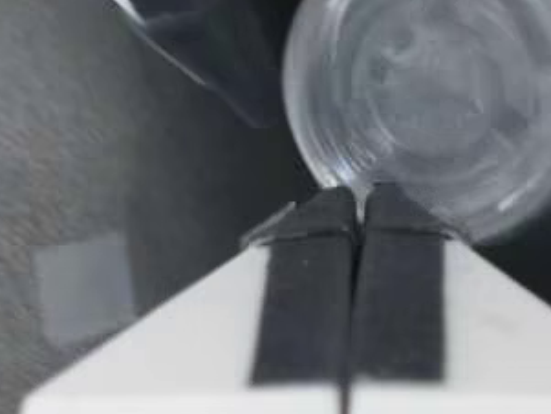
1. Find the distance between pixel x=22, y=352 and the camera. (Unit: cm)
Approx. 22.0 centimeters
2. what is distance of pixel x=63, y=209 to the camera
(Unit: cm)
Approx. 22.2 centimeters
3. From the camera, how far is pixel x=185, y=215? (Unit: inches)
Approx. 8.4 inches
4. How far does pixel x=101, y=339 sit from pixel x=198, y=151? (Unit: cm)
Approx. 3.9 centimeters
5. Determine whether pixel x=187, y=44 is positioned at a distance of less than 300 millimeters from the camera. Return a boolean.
True
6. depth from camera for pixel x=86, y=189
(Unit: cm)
Approx. 22.1 centimeters
